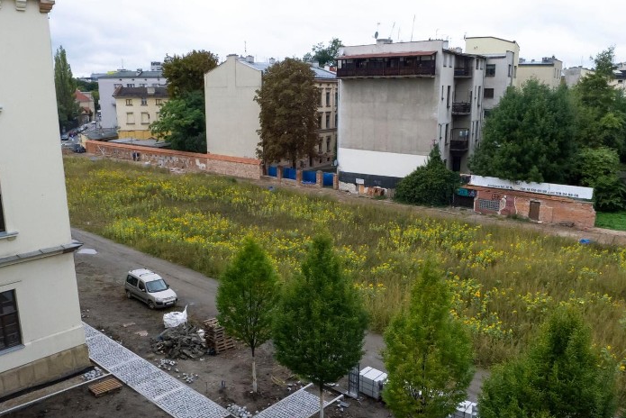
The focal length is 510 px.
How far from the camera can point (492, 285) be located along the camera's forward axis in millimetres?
21331

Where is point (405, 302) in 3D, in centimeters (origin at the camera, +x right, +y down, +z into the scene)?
(342, 345, 1894)

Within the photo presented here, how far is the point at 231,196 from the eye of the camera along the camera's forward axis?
3854cm

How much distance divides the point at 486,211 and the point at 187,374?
2626 cm

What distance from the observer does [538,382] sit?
27.1 feet

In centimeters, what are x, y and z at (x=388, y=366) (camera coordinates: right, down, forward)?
(152, 315, 1024)

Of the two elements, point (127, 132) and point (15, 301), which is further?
point (127, 132)

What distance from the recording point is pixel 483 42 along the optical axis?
178ft

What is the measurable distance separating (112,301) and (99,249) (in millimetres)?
7782

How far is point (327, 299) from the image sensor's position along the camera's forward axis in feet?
37.6

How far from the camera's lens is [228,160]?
48.9 m

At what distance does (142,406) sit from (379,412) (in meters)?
6.19

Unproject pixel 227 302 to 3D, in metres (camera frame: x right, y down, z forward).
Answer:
(-2.32, 2.53, 13.86)

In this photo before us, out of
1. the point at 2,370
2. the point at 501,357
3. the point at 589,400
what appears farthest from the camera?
the point at 501,357

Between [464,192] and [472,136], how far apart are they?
10100 mm

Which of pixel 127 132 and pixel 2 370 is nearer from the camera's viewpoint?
pixel 2 370

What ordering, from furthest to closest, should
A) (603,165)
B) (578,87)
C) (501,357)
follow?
(578,87) → (603,165) → (501,357)

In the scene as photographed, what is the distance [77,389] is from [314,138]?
34468 mm

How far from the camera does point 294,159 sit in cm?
4607

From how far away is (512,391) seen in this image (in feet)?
28.4

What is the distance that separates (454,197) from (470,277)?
15.5m

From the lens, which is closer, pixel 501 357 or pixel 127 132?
pixel 501 357

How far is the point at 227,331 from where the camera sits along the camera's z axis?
1410 centimetres
